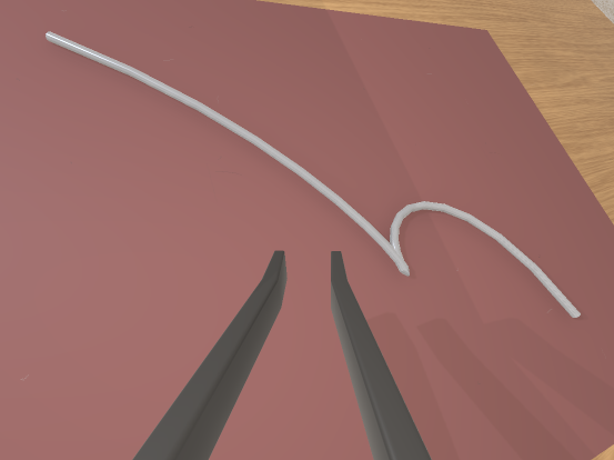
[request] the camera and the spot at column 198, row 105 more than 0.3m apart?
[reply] No.
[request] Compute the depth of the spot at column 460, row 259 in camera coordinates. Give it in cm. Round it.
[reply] About 21cm.
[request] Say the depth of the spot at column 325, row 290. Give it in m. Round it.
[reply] About 0.18m.
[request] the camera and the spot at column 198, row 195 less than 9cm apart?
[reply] No.
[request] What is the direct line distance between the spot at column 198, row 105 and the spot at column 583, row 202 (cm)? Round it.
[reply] About 38cm.
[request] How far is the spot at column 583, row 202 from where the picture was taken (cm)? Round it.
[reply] About 27cm.
